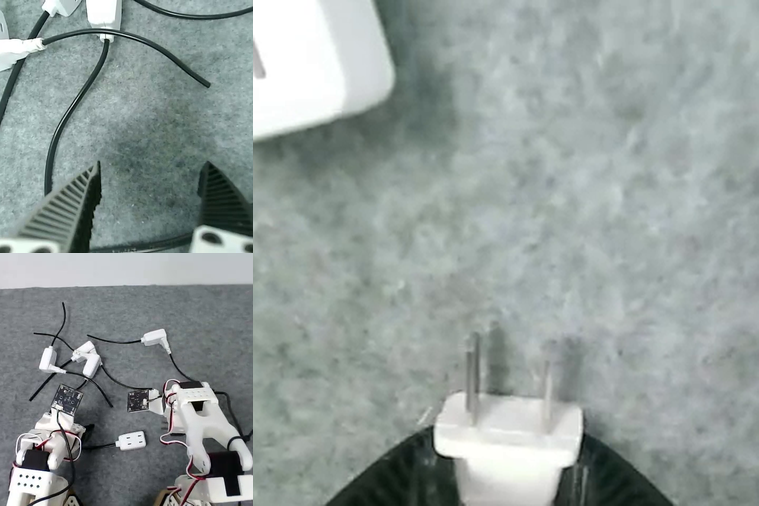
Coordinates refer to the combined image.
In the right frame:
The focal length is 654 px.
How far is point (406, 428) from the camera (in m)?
0.120
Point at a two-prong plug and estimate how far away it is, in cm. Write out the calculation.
Location: (507, 431)
Edges: (438, 452), (552, 499)
Size in pixels = √((552 - 438)² + (499 - 452)²) = 123 px
True size ≈ 2.1 cm
Depth = focal length · true size / size in pixels = 654 · 2.1 / 123 = 11.2 cm
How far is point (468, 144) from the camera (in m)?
0.097
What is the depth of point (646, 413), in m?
0.116
